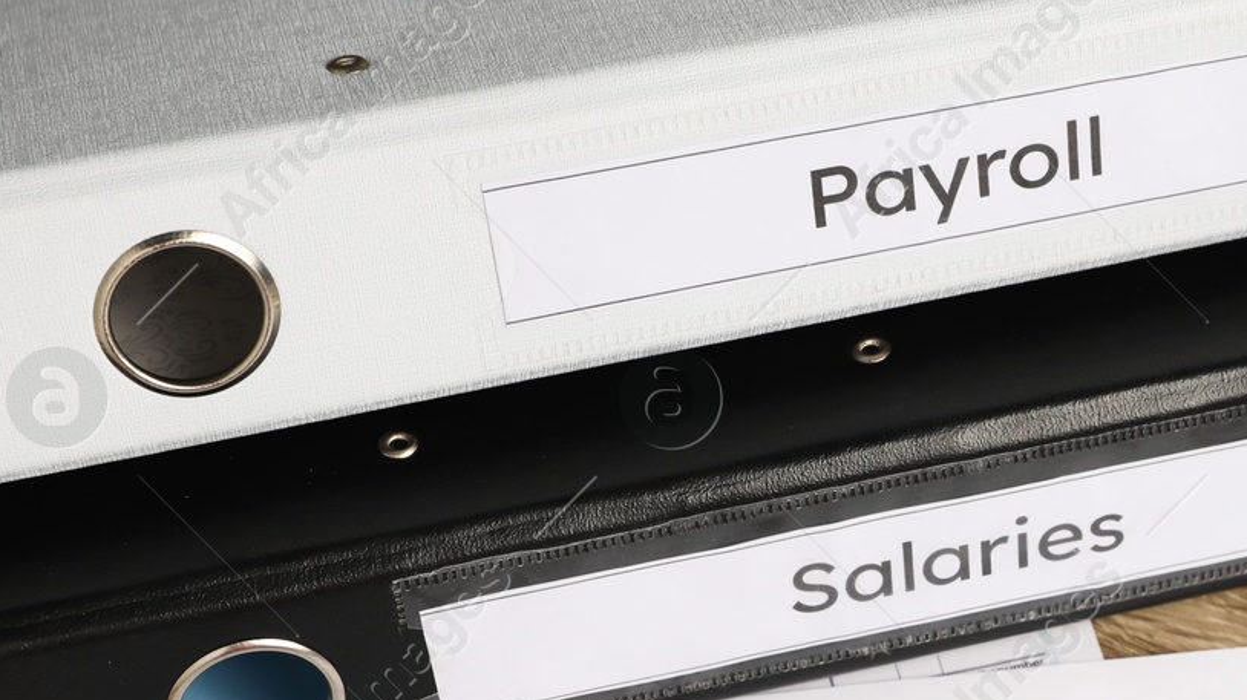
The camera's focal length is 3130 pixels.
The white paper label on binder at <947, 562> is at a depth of 21.5 inches.
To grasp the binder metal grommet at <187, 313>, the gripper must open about 1.1 inches.
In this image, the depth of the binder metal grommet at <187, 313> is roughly 19.4 inches.
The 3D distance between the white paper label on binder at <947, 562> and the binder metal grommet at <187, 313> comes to 5.3 inches.
